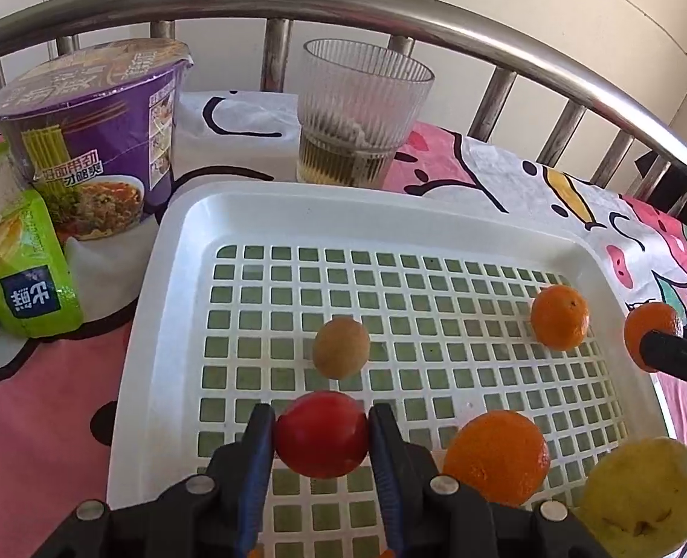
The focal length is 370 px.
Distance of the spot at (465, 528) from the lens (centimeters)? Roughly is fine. 6 centimeters from the camera.
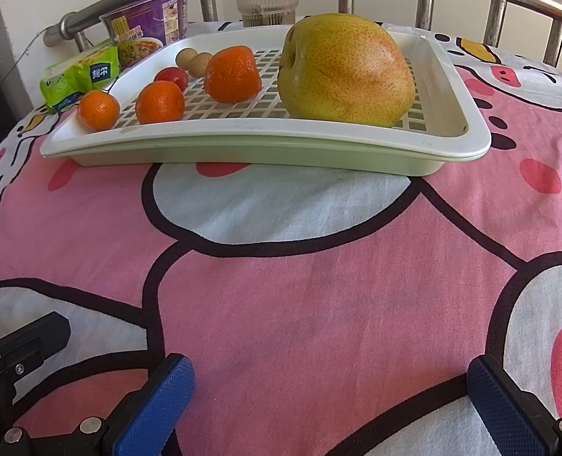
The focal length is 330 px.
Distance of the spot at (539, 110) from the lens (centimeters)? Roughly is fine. 24 centimeters from the camera.
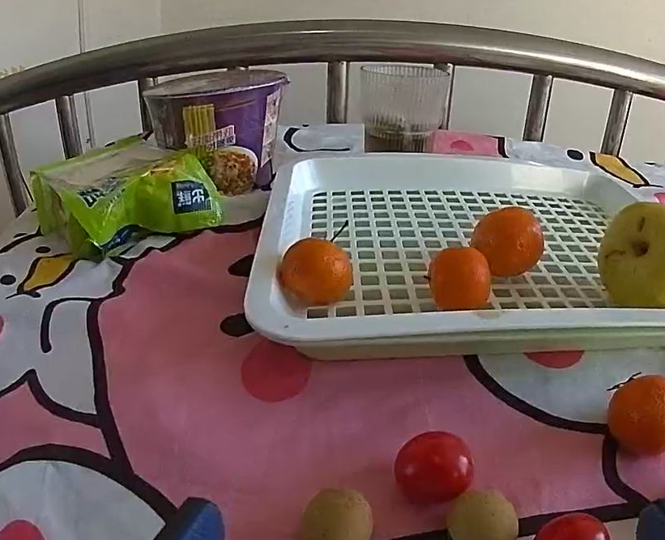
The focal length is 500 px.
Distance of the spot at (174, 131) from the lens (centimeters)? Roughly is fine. 40 centimeters from the camera.
